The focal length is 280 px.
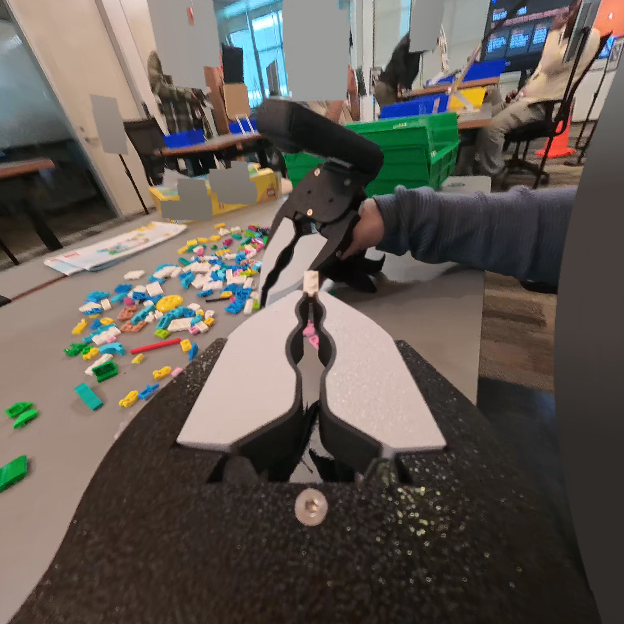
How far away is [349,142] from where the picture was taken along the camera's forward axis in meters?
0.224

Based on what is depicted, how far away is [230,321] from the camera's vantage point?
29.3cm

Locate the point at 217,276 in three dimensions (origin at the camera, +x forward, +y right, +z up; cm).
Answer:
(37.2, -12.7, 4.9)

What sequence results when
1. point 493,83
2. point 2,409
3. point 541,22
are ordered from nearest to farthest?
point 2,409, point 493,83, point 541,22

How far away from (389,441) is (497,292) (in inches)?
67.71

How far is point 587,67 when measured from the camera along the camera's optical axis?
218.4cm

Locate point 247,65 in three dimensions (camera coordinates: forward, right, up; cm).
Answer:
(475.2, -110.9, 421.8)

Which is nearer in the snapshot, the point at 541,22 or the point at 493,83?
the point at 493,83

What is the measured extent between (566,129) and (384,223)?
4680 millimetres

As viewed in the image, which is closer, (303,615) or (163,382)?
(303,615)

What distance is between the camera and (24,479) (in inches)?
6.96

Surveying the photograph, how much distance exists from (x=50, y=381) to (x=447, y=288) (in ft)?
1.296

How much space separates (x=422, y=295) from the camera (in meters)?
0.291

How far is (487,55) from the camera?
4.192 meters

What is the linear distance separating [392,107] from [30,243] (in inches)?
152.97

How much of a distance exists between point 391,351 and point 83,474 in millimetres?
213

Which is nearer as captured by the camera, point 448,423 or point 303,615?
point 303,615

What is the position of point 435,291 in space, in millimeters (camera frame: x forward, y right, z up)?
(295, 130, 22)

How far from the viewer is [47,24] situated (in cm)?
279.5

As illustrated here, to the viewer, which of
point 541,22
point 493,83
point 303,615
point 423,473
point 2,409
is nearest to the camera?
point 303,615

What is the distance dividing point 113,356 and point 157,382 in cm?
7.3

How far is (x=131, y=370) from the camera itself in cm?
24.9

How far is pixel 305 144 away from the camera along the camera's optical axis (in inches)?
7.88
